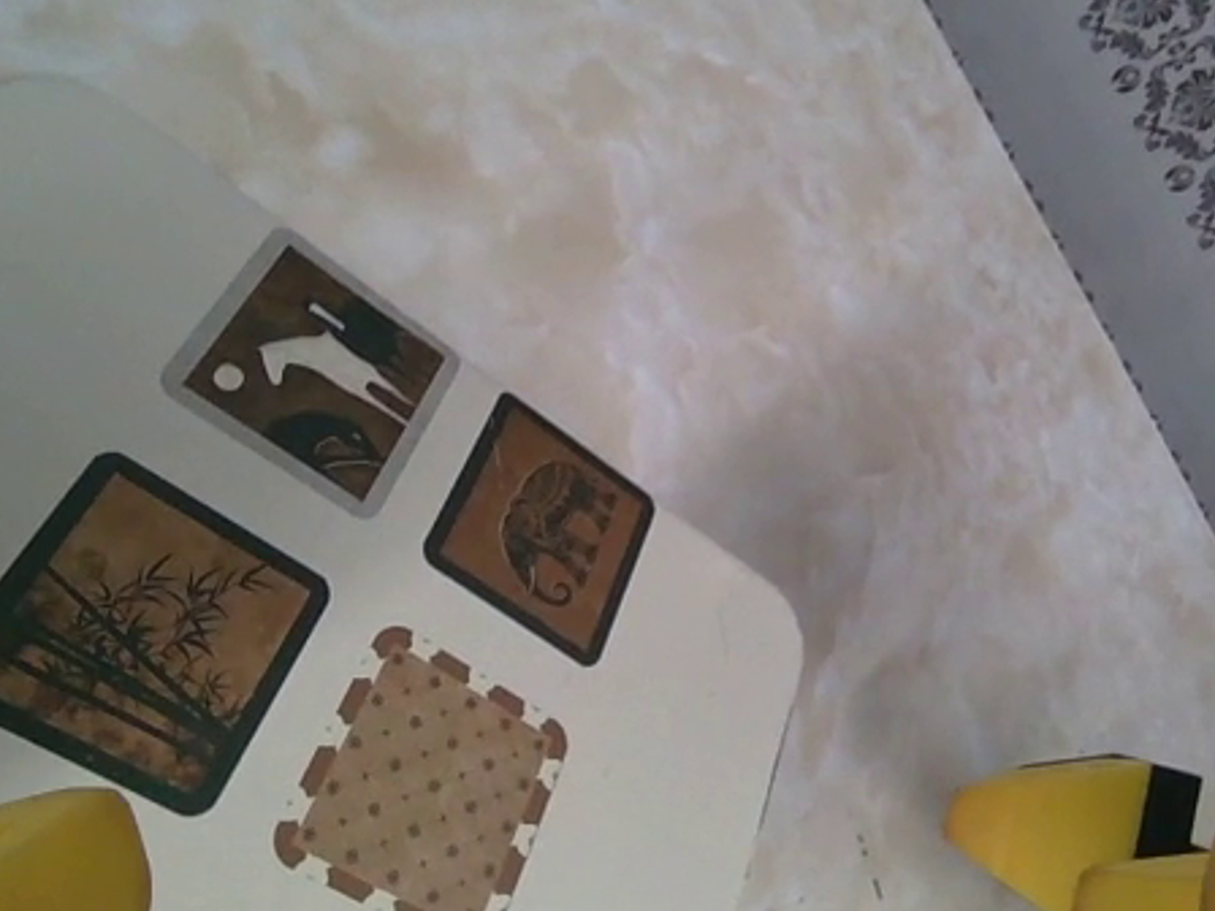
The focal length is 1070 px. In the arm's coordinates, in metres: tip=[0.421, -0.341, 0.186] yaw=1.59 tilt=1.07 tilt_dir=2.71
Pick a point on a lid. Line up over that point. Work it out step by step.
Lid: pixel (660, 703)
Spot straight below the gripper: (314, 897)
Gap right in the image: about 0.061 m
Gap up in the image: about 0.037 m
Image right, in the arm's axes = (cos(yaw), sin(yaw)) = (cos(1.59), sin(1.59)) = (-0.019, 1.000)
Image up, in the arm's axes = (-sin(yaw), cos(yaw)) = (-1.000, -0.019)
Move = gap right * image right + gap up * image up = 0.061 * (-0.019, 1.000) + 0.037 * (-1.000, -0.019) = (-0.038, 0.060) m
Goal = tip + move = (0.421, -0.341) + (-0.038, 0.060) = (0.383, -0.281) m
Length of the move = sqrt((-0.038)^2 + 0.060^2) = 0.071 m
Already lined up (within 0.02 m)? 0.071 >= 0.02, so no
